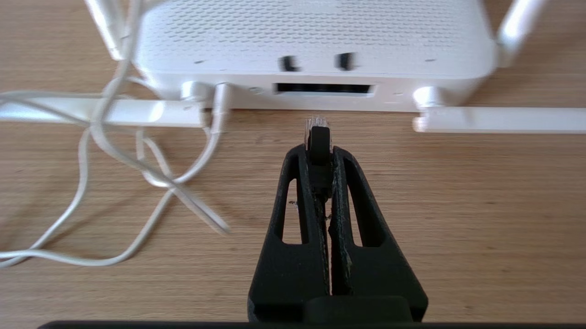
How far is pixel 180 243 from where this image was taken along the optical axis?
0.153 meters

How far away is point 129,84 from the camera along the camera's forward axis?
0.191 m

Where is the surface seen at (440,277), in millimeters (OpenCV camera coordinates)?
(75, 56, 148)

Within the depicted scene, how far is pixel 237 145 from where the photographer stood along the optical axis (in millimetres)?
174

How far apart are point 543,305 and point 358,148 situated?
4.72 inches

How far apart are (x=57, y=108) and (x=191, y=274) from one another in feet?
0.353

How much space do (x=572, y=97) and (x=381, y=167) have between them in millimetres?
138

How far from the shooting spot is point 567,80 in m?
0.194

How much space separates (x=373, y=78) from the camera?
0.156m

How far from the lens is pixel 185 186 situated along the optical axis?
0.164 m

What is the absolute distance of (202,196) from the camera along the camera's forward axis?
162 millimetres

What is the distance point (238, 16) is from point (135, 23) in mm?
61

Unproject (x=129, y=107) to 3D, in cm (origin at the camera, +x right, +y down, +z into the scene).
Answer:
(-8.4, -3.1, 15.3)

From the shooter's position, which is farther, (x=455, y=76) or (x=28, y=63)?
(x=28, y=63)

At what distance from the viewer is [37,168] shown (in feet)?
0.555

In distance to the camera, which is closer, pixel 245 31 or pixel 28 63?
pixel 245 31
